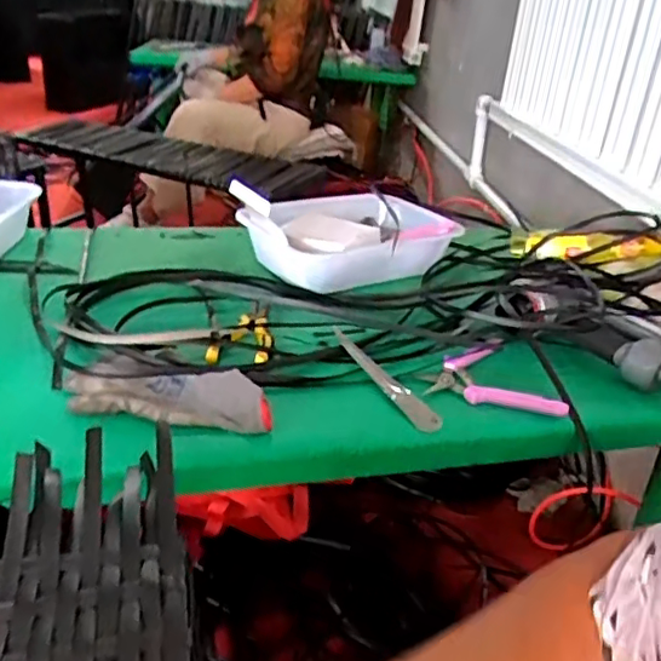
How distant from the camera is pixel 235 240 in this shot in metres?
1.031

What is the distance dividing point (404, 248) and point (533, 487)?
0.580 metres

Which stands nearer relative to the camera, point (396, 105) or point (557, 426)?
point (557, 426)

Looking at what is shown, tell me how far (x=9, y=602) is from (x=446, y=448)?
40.3cm

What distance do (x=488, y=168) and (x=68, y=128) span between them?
41.04 inches

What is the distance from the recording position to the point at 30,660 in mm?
279

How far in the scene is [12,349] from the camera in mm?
716

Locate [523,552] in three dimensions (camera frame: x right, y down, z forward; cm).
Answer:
(33.0, 38.0, 115.4)

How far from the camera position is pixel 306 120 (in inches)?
84.41

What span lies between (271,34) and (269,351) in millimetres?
1634

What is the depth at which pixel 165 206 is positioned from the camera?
200.4cm

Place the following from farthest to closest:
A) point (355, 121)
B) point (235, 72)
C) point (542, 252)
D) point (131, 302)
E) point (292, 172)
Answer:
point (355, 121), point (235, 72), point (292, 172), point (542, 252), point (131, 302)

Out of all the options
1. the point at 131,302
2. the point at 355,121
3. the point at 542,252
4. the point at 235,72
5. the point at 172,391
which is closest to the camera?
the point at 172,391

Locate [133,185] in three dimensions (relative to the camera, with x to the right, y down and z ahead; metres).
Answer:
(-0.546, -0.401, 1.872)

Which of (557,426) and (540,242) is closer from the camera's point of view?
(557,426)

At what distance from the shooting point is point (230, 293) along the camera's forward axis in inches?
32.47

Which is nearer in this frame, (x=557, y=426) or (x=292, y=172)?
(x=557, y=426)

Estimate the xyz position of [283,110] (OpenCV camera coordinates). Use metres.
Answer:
(-0.144, -0.678, 2.083)

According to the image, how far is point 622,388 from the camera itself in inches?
27.37

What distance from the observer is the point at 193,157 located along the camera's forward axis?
53.07 inches

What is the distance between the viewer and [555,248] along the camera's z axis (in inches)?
37.66

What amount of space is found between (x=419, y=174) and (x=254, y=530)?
75.16 inches

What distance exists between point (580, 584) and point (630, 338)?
50.1cm
